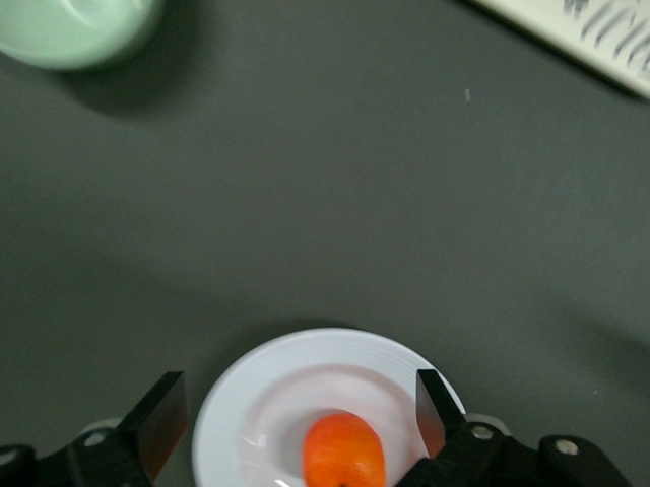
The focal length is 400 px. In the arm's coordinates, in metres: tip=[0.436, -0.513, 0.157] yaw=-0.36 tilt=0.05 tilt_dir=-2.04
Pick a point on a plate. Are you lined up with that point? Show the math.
Plate: pixel (303, 375)
Spot straight below the gripper: (316, 297)
Offset right in the image ~ -0.012 m
Offset up in the image ~ -0.059 m
Image right, in the arm's axes = (cos(yaw), sin(yaw)) = (cos(-0.36), sin(-0.36)) = (0.936, -0.352)
Image up, in the arm's axes = (-sin(yaw), cos(yaw)) = (0.352, 0.936)
Move = offset right * image right + offset up * image up = -0.012 * (0.936, -0.352) + (-0.059) * (0.352, 0.936) = (-0.032, -0.051) m
New position = tip + move = (0.436, -0.513) + (-0.032, -0.051) = (0.404, -0.564) m
Distance to move = sqrt((-0.032)**2 + (-0.051)**2) = 0.060 m
Lined up (within 0.02 m)? 0.060 >= 0.02, so no
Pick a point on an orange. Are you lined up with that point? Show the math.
Orange: pixel (341, 446)
Spot straight below the gripper: (316, 297)
Offset right in the image ~ 0.017 m
Offset up in the image ~ -0.098 m
Image right, in the arm's axes = (cos(yaw), sin(yaw)) = (cos(-0.36), sin(-0.36)) = (0.936, -0.352)
Image up, in the arm's axes = (-sin(yaw), cos(yaw)) = (0.352, 0.936)
Move = offset right * image right + offset up * image up = 0.017 * (0.936, -0.352) + (-0.098) * (0.352, 0.936) = (-0.019, -0.098) m
New position = tip + move = (0.436, -0.513) + (-0.019, -0.098) = (0.417, -0.611) m
Distance to move = sqrt((-0.019)**2 + (-0.098)**2) = 0.100 m
Lined up (within 0.02 m)? 0.100 >= 0.02, so no
